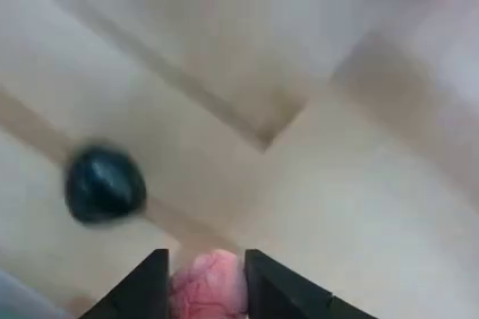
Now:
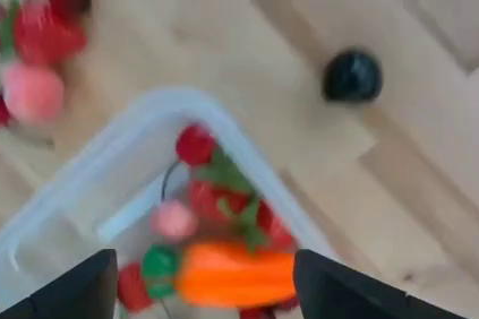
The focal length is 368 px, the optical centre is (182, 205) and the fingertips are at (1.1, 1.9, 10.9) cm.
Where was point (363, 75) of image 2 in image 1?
[112, 181]
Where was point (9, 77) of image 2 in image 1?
out of view
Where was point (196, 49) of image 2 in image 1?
out of view
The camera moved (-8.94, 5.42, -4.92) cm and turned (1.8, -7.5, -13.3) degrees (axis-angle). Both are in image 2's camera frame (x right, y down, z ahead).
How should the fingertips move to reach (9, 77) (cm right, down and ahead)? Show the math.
Same point in image 1: out of view, so can't triangulate
Depth ≈ 19.8 cm
Right of the camera = (x − centre x) × depth ÷ focal length = (9 − 182) × 19.8 ÷ 368 = -9.3 cm
Down from the camera = (y − centre y) × depth ÷ focal length = (77 − 205) × 19.8 ÷ 368 = -6.9 cm
Offset = (right, down, depth) − fingertips = (-9.3, -6.9, 19.8) − (1.1, 1.9, 10.9) = (-10.4, -8.8, 8.9) cm
Is that point where the fingertips would close? no
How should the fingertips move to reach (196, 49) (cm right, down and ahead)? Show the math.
Same point in image 1: out of view, so can't triangulate
Depth ≈ 19.4 cm
Right of the camera = (x − centre x) × depth ÷ focal length = (196 − 182) × 19.4 ÷ 368 = 0.7 cm
Down from the camera = (y − centre y) × depth ÷ focal length = (49 − 205) × 19.4 ÷ 368 = -8.2 cm
Offset = (right, down, depth) − fingertips = (0.7, -8.2, 19.4) − (1.1, 1.9, 10.9) = (-0.4, -10.1, 8.5) cm
Is that point where the fingertips would close? no
